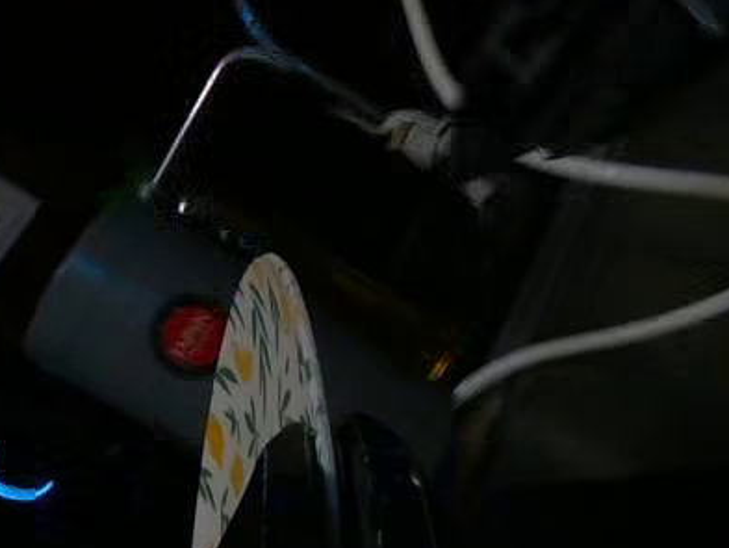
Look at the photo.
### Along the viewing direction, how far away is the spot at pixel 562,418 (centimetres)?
About 49.5 centimetres

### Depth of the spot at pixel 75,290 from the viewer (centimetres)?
About 42.2 centimetres

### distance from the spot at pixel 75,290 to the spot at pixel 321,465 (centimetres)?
About 36.9 centimetres

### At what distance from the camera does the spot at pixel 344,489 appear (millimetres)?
About 87 millimetres

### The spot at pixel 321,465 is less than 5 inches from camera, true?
Yes

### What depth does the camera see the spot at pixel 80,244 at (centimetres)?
About 42.4 centimetres

